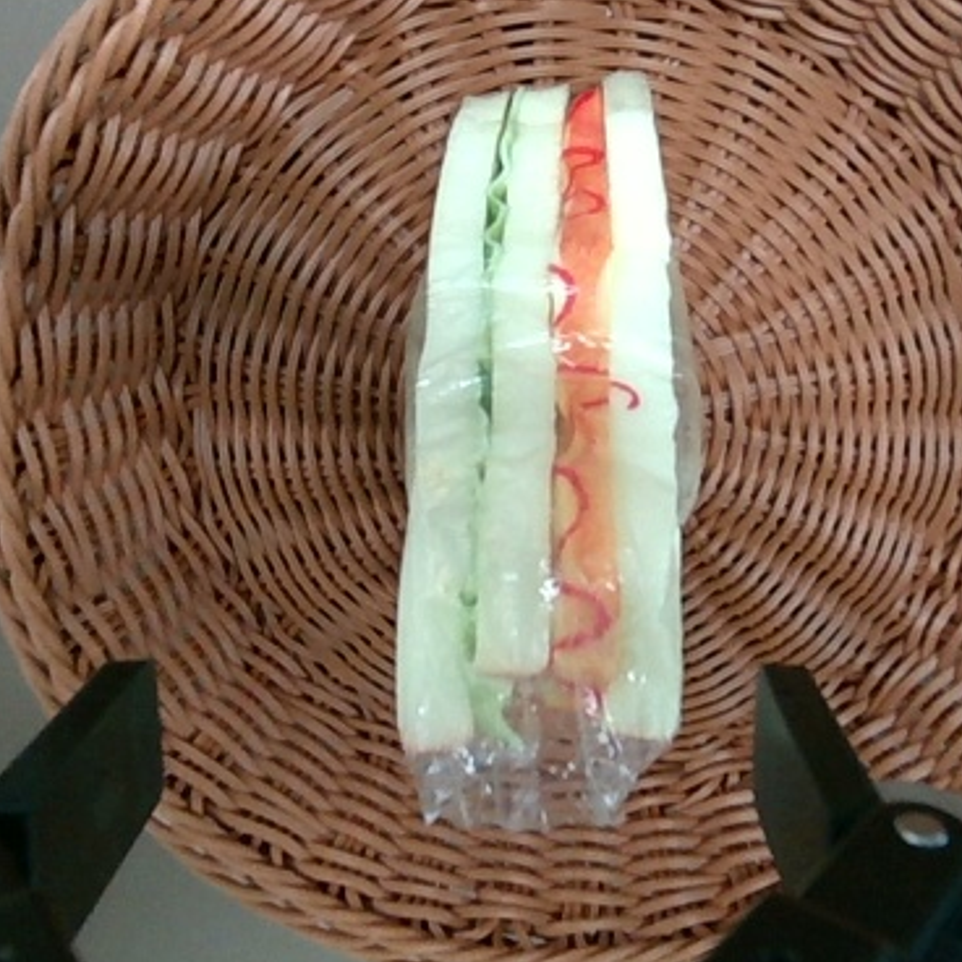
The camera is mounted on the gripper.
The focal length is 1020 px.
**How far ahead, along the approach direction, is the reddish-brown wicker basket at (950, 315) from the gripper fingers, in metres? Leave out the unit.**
0.110

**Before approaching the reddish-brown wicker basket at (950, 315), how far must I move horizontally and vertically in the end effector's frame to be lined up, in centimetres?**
12.0 to the right; 4.5 up

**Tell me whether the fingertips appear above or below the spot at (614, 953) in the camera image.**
above

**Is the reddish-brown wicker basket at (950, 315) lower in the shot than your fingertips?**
no

